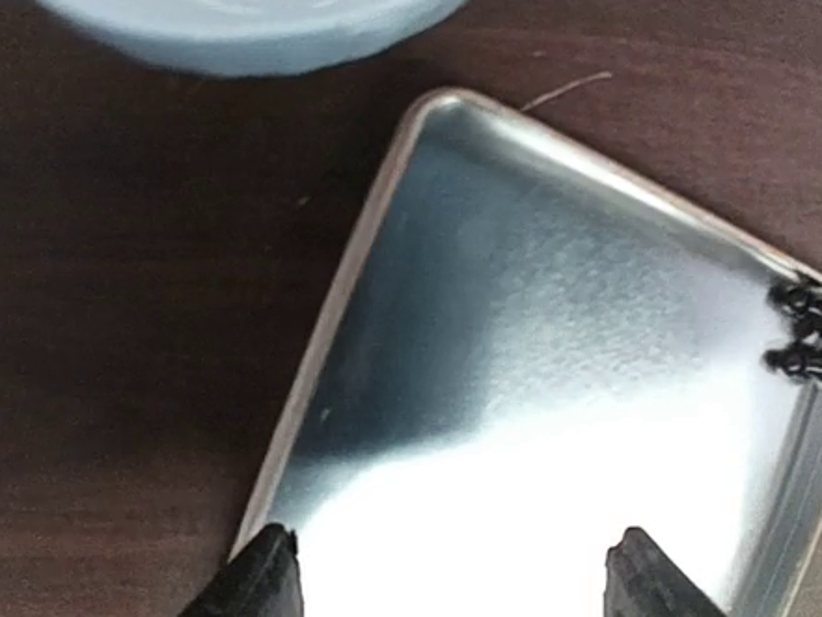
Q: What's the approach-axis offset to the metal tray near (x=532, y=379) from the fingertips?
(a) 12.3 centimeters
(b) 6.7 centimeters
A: b
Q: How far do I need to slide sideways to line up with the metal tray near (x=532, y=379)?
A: right by 2.0 centimeters
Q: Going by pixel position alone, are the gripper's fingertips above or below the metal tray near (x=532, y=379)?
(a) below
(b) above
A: a
